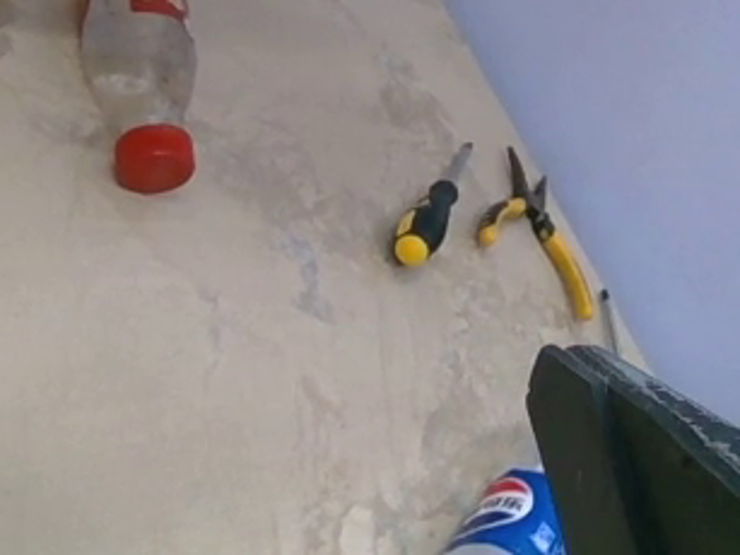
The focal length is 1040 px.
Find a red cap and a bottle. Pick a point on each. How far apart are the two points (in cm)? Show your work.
Red cap: pixel (150, 153), depth ≈ 52.2 cm
Bottle: pixel (136, 6), depth ≈ 55.2 cm
Gap in the image plane ≈ 8.1 cm
Depth gap = 55.2 − 52.2 = 3.0 cm
Straight-line distance = √(gap in the image plane² + depth gap²) = √(8.1² + 3.0²) = 8.6 cm
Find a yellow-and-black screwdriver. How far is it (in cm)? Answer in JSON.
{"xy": [420, 235], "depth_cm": 65.1}
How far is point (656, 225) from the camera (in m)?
0.88
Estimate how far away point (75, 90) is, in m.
0.56
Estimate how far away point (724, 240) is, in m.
0.84
